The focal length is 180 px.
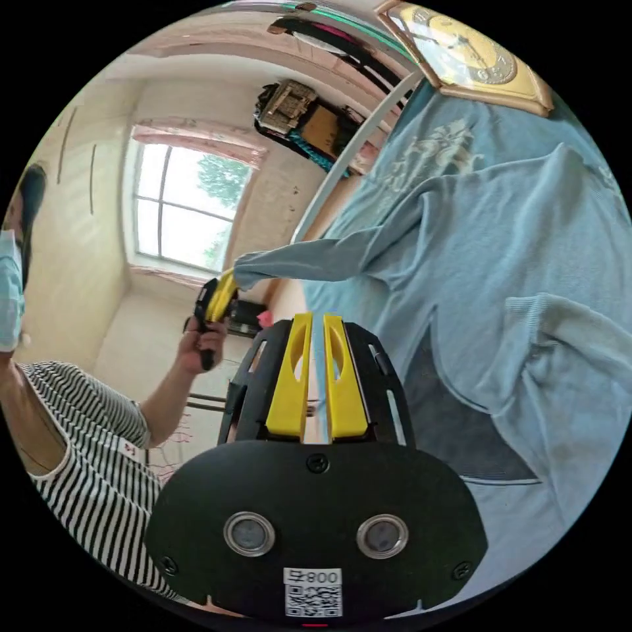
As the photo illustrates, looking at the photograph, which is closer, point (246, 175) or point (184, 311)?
point (246, 175)

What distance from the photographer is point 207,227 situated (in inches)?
129.52

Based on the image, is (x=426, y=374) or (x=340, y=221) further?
(x=340, y=221)

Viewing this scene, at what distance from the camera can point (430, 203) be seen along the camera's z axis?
336mm

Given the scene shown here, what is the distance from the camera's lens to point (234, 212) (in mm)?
3104

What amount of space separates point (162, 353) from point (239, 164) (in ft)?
14.549

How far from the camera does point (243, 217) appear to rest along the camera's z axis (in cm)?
306.4

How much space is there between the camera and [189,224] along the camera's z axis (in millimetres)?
3161

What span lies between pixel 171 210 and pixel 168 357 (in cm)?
339.3

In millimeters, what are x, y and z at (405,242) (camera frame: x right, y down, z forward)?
(218, -197, 405)

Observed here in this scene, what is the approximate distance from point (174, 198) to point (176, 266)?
1832 mm

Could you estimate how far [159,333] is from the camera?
3.717 metres

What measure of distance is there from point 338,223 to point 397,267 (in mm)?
425

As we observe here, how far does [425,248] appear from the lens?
331 mm

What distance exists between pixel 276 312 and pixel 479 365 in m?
4.007

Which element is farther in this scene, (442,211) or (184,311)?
(184,311)

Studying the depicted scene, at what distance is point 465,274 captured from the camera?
0.250m

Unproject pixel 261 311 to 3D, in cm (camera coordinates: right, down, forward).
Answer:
(-151.5, -29.0, 479.3)

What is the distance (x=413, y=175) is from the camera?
1.247 ft

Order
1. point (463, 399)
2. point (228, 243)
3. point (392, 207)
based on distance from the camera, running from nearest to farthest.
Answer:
1. point (463, 399)
2. point (392, 207)
3. point (228, 243)

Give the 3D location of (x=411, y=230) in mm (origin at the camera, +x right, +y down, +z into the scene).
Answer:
(232, -226, 392)

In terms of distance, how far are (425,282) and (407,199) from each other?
0.241 meters

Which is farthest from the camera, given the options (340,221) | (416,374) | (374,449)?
(340,221)
